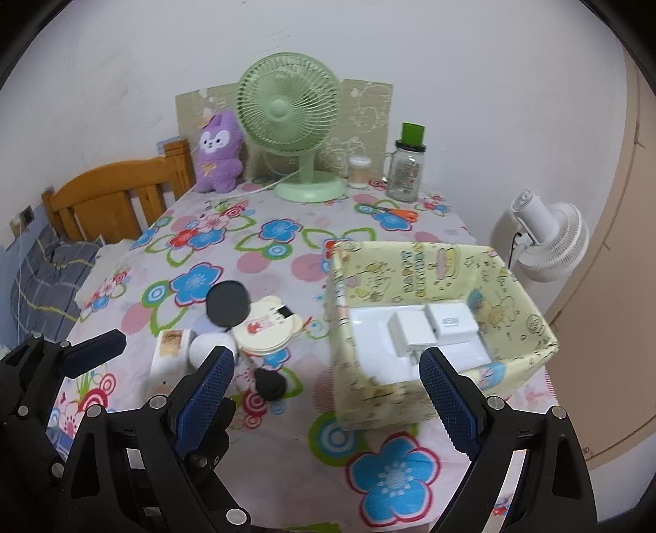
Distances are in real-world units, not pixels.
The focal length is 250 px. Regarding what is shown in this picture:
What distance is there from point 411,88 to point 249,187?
1.639 feet

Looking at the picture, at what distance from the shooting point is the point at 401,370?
0.789ft

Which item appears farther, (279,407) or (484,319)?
(484,319)

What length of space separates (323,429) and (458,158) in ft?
2.41

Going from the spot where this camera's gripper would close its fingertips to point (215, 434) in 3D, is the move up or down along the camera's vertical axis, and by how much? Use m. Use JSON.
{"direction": "down", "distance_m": 0.032}

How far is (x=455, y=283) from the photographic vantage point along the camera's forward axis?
27.8cm

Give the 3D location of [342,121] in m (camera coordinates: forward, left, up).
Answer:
(0.560, -0.043, 0.411)

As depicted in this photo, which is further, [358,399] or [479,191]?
[479,191]

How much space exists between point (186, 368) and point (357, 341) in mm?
185

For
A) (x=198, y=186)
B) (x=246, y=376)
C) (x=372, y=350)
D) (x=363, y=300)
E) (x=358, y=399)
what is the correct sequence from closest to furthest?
(x=358, y=399) < (x=246, y=376) < (x=372, y=350) < (x=363, y=300) < (x=198, y=186)

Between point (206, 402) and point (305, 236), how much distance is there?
0.37 metres

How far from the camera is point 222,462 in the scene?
16.8cm

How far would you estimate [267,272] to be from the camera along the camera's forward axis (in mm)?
358

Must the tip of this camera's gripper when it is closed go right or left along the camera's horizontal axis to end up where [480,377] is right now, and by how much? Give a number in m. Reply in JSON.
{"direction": "right", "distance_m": 0.102}

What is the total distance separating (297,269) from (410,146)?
14.52 inches

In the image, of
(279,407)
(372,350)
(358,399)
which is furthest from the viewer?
(372,350)

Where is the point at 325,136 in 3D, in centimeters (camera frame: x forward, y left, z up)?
(41.9, 0.1, 27.0)

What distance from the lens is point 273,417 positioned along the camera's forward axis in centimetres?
20.8

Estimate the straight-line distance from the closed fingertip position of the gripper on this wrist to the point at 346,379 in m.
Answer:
0.03

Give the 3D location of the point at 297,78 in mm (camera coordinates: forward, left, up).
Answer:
(328, 48, 346)

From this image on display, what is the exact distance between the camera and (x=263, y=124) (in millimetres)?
397

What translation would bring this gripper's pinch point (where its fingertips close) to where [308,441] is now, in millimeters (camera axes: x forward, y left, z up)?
(62, 17, -106)

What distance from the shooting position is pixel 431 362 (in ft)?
0.32

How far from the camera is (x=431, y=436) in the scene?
0.19 m

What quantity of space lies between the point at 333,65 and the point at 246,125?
0.28m

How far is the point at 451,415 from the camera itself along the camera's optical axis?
0.07m

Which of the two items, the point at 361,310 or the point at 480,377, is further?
the point at 361,310
